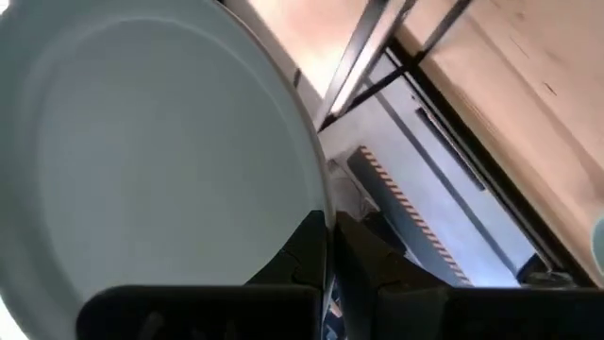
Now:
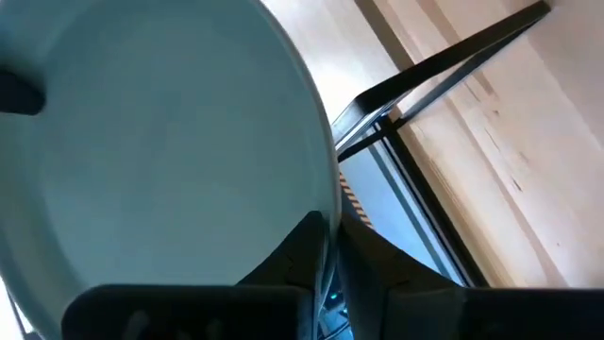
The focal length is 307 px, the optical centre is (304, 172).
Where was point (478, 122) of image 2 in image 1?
[502, 32]
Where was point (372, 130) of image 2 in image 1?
[394, 68]
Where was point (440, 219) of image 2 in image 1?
[473, 147]
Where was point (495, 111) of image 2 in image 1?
[519, 14]
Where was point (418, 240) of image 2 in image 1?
[454, 203]
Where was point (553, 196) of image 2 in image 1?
[591, 91]
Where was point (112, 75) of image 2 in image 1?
out of view
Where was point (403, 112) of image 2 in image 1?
[422, 43]
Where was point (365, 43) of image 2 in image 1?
out of view
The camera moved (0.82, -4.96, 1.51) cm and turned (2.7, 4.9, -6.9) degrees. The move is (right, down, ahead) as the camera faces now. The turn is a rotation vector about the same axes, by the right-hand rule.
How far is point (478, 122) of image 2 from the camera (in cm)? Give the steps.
Same point in image 1: (502, 32)
Lens distortion: small
With the camera's turn undone = (502, 32) rotated by (-2.7, -4.9, 6.9) degrees = (477, 77)
Disparity in y = 77 - 122 = -45 px
Pixels from centre = 77 - 172 = -95 px
Depth = (focal length * move down - pixels from centre * move ahead) / disparity = (307 * (-4.96) - (-95) * 1.51) / (-45) = (-1522.72 - (-143.45)) / (-45) = -1379.27 / (-45) = 30.7 cm
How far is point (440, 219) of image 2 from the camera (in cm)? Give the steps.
Same point in image 1: (473, 147)
Lens distortion: small
With the camera's turn undone = (473, 147) rotated by (-2.7, -4.9, 6.9) degrees = (441, 180)
Disparity in y = 180 - 219 = -39 px
Pixels from centre = 180 - 172 = 8 px
Depth = (focal length * move down - pixels from centre * move ahead) / disparity = (307 * (-4.96) - 8 * 1.51) / (-39) = (-1522.72 - 12.08) / (-39) = -1534.8 / (-39) = 39.4 cm
